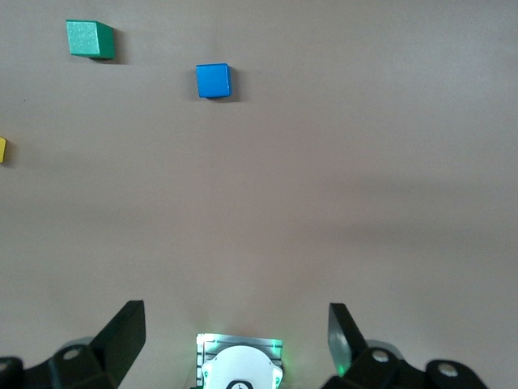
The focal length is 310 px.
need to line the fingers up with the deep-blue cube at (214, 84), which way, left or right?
left
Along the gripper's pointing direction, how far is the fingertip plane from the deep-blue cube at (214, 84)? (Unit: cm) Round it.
37
